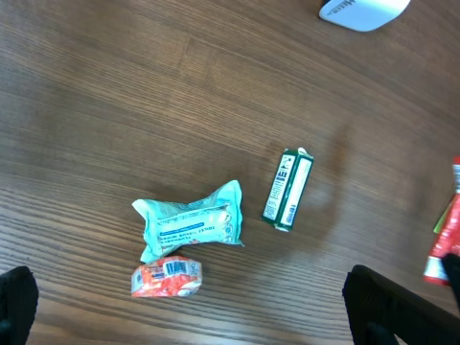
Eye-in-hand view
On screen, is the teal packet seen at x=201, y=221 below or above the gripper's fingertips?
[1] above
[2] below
[1] above
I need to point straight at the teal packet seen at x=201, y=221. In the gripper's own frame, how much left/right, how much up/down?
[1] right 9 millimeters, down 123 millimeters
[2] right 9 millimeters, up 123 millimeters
[1] right 9 millimeters, down 123 millimeters
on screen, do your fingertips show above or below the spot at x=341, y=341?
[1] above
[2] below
[1] above
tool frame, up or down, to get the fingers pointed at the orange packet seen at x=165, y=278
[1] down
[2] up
[1] down
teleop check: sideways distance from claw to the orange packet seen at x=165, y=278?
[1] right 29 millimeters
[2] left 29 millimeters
[2] left 29 millimeters
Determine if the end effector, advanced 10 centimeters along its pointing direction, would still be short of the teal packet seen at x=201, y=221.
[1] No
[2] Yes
[2] Yes
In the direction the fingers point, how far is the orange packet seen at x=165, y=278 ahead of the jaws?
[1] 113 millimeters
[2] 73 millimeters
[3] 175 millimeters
[3] 175 millimeters
